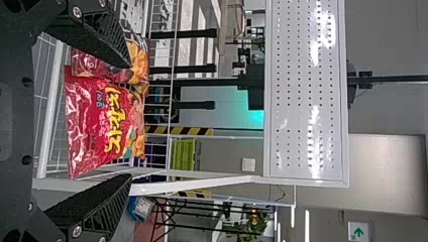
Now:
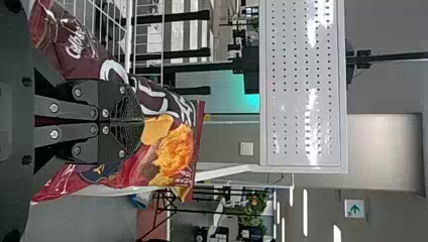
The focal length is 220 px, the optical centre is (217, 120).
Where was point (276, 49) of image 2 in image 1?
[280, 66]
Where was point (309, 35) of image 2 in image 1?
[312, 54]
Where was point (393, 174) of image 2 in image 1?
[397, 197]
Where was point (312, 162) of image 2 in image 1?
[314, 176]
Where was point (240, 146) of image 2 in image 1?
[242, 162]
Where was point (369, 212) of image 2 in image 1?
[374, 236]
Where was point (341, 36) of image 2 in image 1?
[342, 56]
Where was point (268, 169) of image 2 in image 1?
[270, 181]
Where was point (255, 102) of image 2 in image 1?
[259, 118]
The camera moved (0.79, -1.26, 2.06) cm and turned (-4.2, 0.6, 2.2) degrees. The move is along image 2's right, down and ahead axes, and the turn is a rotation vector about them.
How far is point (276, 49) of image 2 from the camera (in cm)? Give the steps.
In image 1: (280, 66)
Lens distortion: small
Without the rotation = (280, 66) rotated by (4.2, -0.6, -2.2) degrees = (276, 46)
Shift in y = 46 − 49 = -3 px, too small to triangulate
Depth by eye ≈ 51.7 cm
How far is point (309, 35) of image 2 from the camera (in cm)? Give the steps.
In image 1: (312, 54)
Lens distortion: small
Without the rotation = (312, 54) rotated by (4.2, -0.6, -2.2) degrees = (309, 33)
Shift in y = 33 − 35 = -2 px, too small to triangulate
Depth by eye ≈ 50.8 cm
